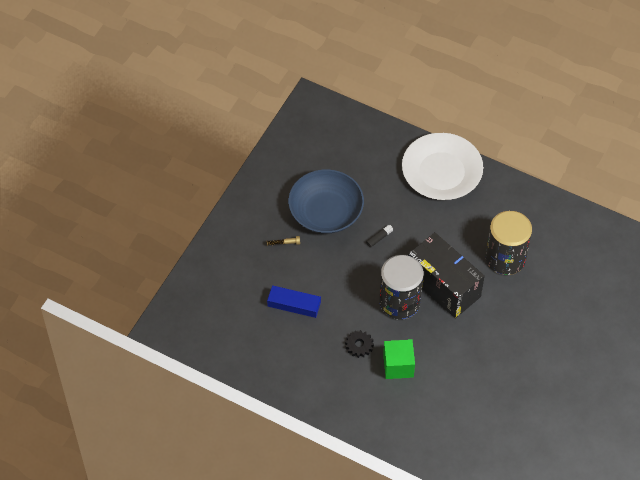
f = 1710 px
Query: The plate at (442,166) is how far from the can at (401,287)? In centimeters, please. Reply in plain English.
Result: About 36 cm, straight-line.
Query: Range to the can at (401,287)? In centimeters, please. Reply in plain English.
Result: Its depth is about 297 cm.
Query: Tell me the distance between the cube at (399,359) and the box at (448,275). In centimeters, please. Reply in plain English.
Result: Best guess: 18 cm.
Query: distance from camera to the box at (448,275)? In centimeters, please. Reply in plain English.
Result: Close to 302 cm.
